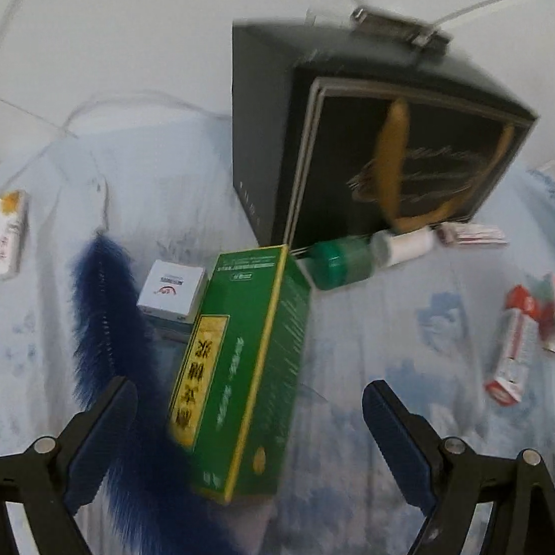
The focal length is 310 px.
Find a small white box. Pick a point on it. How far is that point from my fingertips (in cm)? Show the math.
Where the fingertips would meet: pixel (245, 376), depth ≈ 13.1 cm
Small white box: pixel (173, 291), depth ≈ 18.6 cm
Forward = object depth - fingertip depth = 18.6 - 13.1 = 5.5 cm
Right of the fingertips ≈ -4.4 cm
Down from the fingertips ≈ -3.8 cm
Straight-line distance = √(forward² + right² + down²) = √(5.5² + (-4.4)² + (-3.8)²) = 8.0 cm
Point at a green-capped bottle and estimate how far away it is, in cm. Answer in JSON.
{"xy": [354, 256], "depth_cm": 22.9}
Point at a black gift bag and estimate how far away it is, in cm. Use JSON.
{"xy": [374, 143], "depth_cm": 16.3}
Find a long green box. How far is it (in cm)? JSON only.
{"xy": [243, 369], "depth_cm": 16.0}
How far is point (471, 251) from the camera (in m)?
0.285
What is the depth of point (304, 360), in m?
0.227
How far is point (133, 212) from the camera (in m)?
0.295
